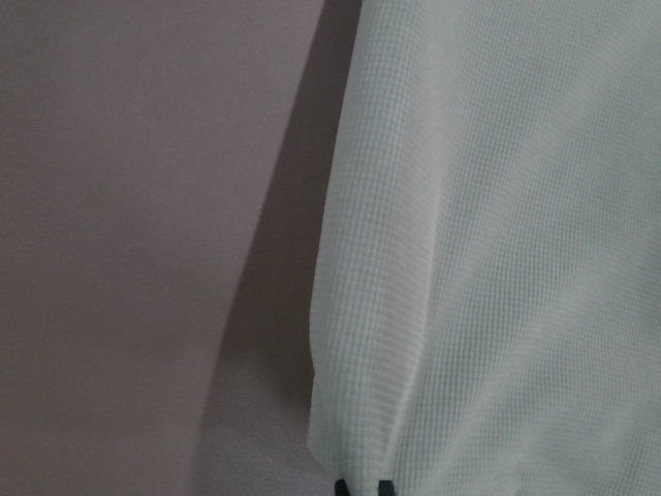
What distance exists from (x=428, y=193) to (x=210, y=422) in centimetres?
11.5

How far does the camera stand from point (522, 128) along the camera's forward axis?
0.203 m

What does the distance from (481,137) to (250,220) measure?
3.93 inches

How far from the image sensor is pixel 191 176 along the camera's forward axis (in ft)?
0.571

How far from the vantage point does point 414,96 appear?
0.171 m

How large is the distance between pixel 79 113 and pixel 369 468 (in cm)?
14.8

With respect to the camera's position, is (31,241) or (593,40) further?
(593,40)

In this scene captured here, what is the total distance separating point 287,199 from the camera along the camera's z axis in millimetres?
183

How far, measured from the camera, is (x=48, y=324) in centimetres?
16.0

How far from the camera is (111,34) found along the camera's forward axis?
0.548 feet

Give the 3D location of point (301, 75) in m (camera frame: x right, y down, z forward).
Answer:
(-0.012, -0.067, 0.185)

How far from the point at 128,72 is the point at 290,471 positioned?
15.6 centimetres

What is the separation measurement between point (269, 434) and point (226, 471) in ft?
0.064

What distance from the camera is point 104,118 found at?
0.166 m

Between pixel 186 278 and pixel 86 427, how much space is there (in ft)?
0.196

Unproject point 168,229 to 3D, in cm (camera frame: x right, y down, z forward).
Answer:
(-5.8, -0.7, 17.2)

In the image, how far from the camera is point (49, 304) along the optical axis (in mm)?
161

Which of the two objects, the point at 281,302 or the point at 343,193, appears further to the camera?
the point at 281,302

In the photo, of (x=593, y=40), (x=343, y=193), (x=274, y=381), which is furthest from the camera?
(x=593, y=40)

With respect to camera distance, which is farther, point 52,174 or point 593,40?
point 593,40

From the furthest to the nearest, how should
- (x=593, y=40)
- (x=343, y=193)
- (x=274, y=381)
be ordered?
(x=593, y=40)
(x=274, y=381)
(x=343, y=193)

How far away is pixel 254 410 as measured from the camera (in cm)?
17.8

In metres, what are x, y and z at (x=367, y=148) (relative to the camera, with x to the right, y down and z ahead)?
(0.012, -0.034, 0.160)
